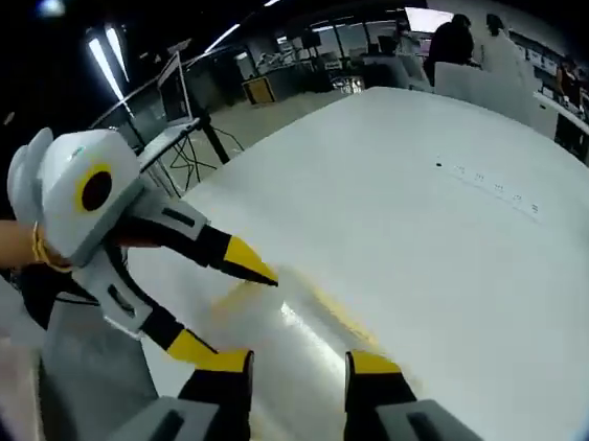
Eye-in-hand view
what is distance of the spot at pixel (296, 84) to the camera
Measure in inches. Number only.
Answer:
167.1
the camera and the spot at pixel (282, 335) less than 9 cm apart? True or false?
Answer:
False
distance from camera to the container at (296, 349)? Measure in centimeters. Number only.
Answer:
20.1
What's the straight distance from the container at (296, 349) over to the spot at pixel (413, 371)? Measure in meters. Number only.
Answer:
0.124
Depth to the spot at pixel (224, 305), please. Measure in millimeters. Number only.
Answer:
266
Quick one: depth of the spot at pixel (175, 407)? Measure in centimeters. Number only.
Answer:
4.2
